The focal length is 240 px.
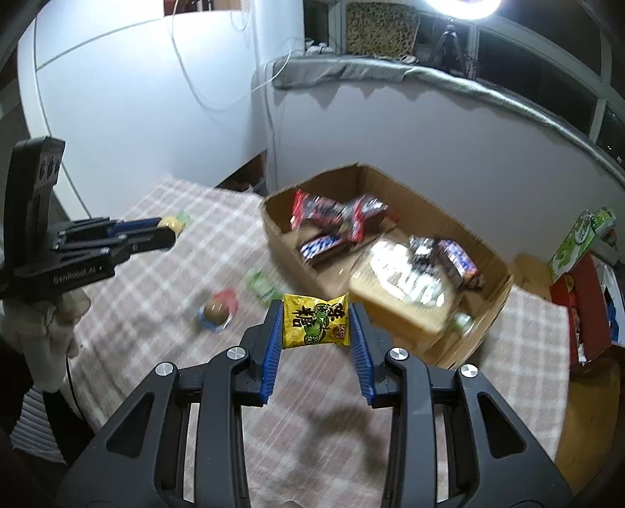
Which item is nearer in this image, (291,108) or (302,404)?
(302,404)

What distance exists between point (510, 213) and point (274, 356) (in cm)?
76.4

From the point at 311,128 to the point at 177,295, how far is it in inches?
24.72

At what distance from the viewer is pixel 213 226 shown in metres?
0.342

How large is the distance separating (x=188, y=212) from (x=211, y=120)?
1.120 ft

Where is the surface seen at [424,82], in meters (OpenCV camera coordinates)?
(0.273, -0.405, 0.446)

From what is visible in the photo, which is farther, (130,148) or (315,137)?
(315,137)

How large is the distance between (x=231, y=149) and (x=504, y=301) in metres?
0.743

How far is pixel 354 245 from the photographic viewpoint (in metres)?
0.287

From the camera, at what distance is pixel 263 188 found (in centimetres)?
91.6

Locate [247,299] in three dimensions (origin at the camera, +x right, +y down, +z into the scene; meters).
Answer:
(-0.075, 0.058, 0.257)

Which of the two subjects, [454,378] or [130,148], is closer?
[454,378]

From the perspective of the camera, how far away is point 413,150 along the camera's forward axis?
58.5 cm

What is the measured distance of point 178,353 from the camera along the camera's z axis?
8.19 inches

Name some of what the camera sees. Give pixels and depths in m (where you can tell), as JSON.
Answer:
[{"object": "green packet", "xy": [260, 284], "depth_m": 0.267}, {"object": "checked tablecloth", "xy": [187, 273], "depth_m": 0.283}, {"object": "yellow snack packet", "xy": [315, 321], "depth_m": 0.119}, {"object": "red box", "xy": [586, 308]}, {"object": "brown ball-shaped snack", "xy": [216, 308], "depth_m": 0.233}, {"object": "open cardboard box", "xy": [395, 185], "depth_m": 0.298}]

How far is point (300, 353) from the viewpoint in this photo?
21.5 cm

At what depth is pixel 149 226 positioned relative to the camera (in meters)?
0.176

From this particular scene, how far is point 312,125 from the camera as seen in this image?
67.8cm
